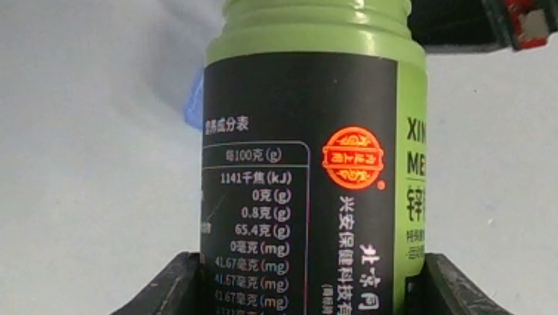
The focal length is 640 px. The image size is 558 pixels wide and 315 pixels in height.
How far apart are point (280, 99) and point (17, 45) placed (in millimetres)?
208

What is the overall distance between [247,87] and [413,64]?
0.034 meters

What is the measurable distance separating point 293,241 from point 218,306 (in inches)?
0.85

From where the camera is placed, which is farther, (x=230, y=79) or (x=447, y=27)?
(x=447, y=27)

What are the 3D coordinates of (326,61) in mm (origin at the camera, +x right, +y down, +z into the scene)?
(9, -18, 120)

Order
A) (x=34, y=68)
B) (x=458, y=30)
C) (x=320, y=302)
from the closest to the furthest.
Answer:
(x=320, y=302) < (x=458, y=30) < (x=34, y=68)

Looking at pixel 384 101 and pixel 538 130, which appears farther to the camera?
pixel 538 130

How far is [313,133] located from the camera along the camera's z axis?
0.392 ft

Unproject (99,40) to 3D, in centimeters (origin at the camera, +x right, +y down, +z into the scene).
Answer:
(-8.0, -5.2, 29.5)

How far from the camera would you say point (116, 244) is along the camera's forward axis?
0.902 ft

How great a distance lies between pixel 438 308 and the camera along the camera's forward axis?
0.394 feet

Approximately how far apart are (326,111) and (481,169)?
202 millimetres

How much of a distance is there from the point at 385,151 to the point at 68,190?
0.628ft

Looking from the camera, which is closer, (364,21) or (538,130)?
(364,21)

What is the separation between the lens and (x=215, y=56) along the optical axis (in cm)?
13.3

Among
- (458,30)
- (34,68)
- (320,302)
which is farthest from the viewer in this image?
(34,68)

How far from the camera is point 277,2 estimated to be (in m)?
0.126

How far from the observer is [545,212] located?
0.299 m

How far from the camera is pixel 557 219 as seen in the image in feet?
0.979

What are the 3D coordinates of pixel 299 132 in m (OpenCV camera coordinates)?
(0.004, -0.005, 0.120)

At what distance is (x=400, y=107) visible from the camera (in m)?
0.125

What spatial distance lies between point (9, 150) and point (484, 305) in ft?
0.752

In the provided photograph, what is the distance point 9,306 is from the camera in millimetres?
265
